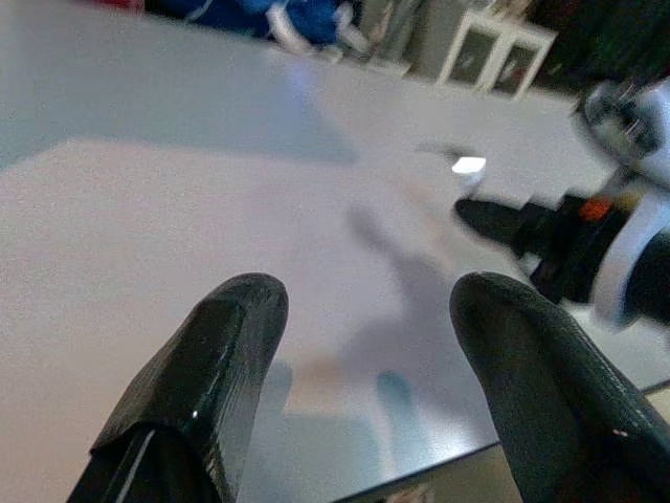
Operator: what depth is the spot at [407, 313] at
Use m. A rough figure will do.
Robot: I'd say 0.25 metres.
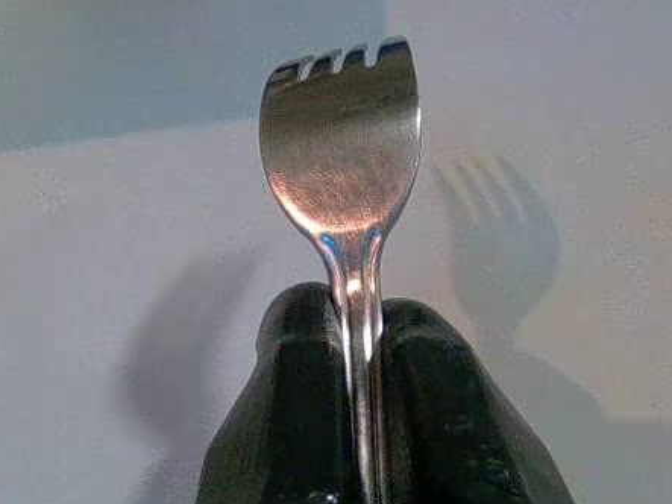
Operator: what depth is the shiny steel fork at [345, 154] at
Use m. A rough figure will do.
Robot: I'd say 0.11 metres.
